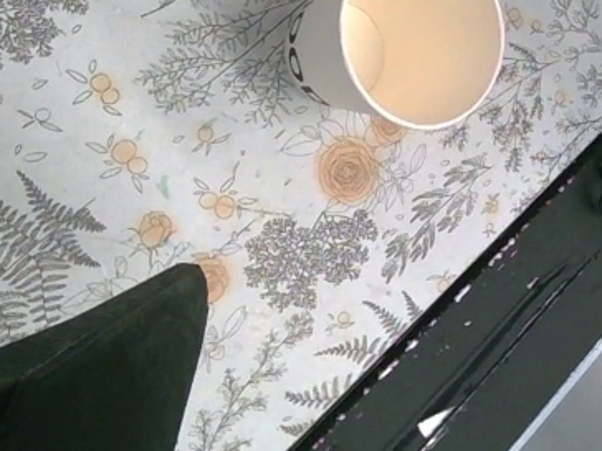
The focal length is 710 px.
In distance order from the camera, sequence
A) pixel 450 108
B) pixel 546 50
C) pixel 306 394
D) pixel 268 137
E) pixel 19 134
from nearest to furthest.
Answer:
pixel 450 108 < pixel 19 134 < pixel 268 137 < pixel 306 394 < pixel 546 50

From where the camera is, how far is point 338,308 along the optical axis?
445mm

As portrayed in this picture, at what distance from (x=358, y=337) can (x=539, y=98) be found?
209 mm

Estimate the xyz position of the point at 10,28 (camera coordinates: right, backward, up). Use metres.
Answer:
(-0.137, -0.364, 0.095)

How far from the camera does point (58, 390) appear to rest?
0.096 meters

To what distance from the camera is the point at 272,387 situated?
1.429 ft

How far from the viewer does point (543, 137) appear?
19.07 inches

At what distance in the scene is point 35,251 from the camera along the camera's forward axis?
38.2cm

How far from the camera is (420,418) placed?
1.558ft

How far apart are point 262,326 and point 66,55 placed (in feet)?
0.592

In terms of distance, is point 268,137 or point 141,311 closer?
point 141,311

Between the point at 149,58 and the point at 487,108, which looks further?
the point at 487,108

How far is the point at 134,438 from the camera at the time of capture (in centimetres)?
12.0

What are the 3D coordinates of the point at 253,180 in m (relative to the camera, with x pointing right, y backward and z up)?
(-0.025, -0.416, 0.026)

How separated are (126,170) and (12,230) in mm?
60

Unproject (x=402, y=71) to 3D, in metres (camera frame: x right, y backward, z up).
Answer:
(0.060, -0.408, 0.090)

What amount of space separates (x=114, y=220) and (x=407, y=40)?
187 millimetres

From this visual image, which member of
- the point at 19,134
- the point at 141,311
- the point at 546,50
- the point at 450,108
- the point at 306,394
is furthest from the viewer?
the point at 546,50

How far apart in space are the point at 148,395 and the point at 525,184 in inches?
16.03

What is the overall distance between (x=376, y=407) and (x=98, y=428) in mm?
375

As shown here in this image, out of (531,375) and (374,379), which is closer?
(374,379)

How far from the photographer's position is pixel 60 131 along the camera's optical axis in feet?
1.240

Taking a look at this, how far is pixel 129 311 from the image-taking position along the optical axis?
11.9 cm
